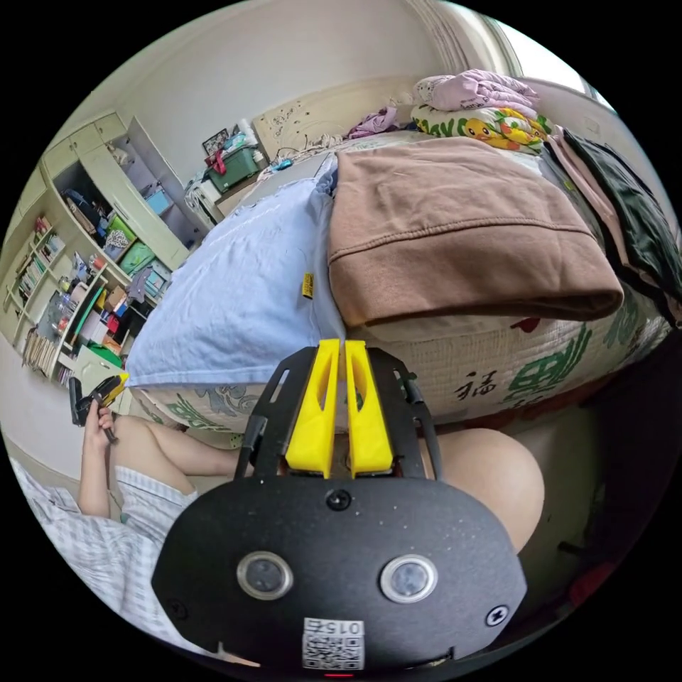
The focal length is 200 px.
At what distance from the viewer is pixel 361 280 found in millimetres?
241

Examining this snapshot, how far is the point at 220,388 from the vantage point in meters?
0.419

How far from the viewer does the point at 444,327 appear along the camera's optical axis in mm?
257

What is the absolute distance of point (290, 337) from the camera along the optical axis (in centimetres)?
32.9

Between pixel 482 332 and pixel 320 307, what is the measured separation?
25.6cm

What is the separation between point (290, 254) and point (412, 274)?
31.4 centimetres

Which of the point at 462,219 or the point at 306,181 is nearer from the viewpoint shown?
the point at 462,219

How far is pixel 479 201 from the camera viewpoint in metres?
0.189

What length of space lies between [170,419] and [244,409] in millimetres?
553

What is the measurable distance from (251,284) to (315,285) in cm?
17.6

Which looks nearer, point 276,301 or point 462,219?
point 462,219

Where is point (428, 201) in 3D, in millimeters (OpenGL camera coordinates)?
(122, 201, -220)

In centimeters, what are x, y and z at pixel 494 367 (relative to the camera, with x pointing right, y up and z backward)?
(27.6, -3.9, -29.5)

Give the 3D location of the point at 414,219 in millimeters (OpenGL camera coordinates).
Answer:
(95, 163, -219)

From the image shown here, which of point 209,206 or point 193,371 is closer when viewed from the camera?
point 193,371

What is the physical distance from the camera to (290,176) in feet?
4.056

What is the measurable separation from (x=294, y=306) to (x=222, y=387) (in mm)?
271

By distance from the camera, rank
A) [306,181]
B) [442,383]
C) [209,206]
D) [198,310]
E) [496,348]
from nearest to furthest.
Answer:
[496,348], [442,383], [198,310], [306,181], [209,206]

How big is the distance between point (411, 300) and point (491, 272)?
104 mm

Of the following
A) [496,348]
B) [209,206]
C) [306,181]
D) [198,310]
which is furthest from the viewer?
[209,206]

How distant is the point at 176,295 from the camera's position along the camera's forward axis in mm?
609

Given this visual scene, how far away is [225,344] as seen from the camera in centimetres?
36.4

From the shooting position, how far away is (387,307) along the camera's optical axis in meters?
0.235
